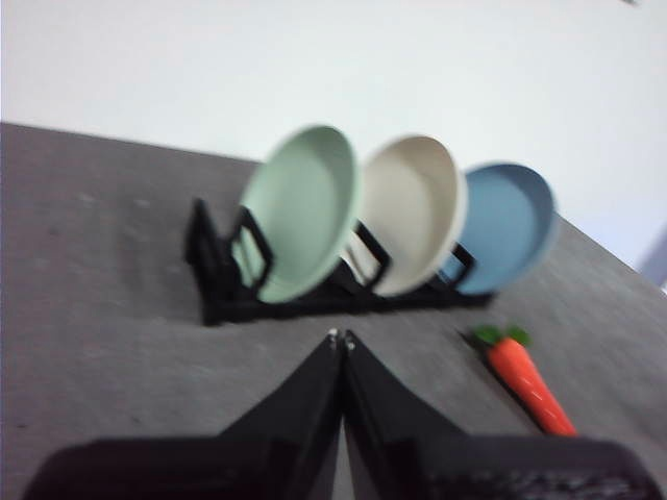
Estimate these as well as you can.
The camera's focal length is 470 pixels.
Counting only the direction the gripper points, the green plate near (x=302, y=197) is ahead of the jaw tips by 40.4 centimetres.
The rack near (x=227, y=299) lies roughly 36.0 centimetres from the fingertips.
The off-center distance of the green plate near (x=302, y=197) from the gripper centerline is 4.3 centimetres to the left.
